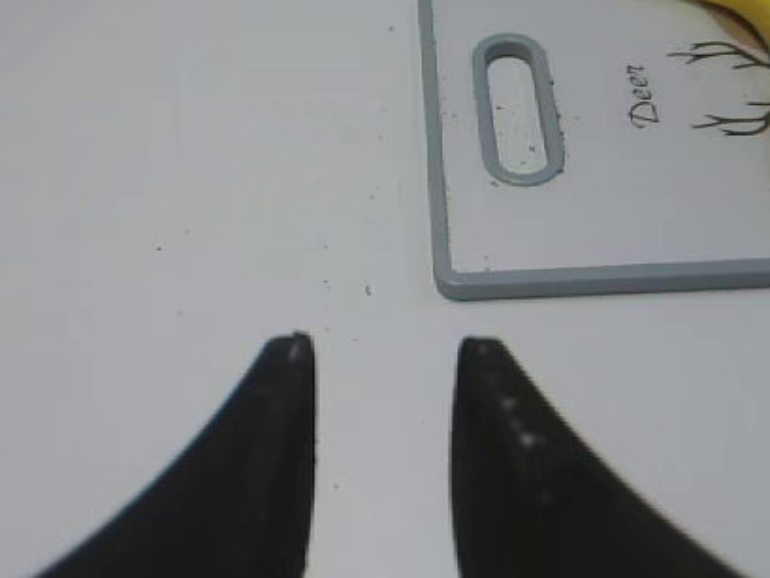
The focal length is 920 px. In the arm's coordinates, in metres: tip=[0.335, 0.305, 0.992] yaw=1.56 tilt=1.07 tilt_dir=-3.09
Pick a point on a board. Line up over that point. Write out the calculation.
Board: at (607, 238)
Going straight down, the gripper lands: below the image
Gap right in the image ≈ 0.078 m
Gap up in the image ≈ 0.189 m
Image right, in the arm's axes = (cos(yaw), sin(yaw)) = (cos(1.56), sin(1.56)) = (0.011, 1.000)
Image up, in the arm's axes = (-sin(yaw), cos(yaw)) = (-1.000, 0.011)
Move = gap right * image right + gap up * image up = 0.078 * (0.011, 1.000) + 0.189 * (-1.000, 0.011) = (-0.188, 0.080) m
New position = tip + move = (0.335, 0.305) + (-0.188, 0.080) = (0.147, 0.385) m
Distance to move = sqrt((-0.188)^2 + 0.080^2) = 0.204 m
Already lined up (within 0.02 m)? 0.204 >= 0.02, so no
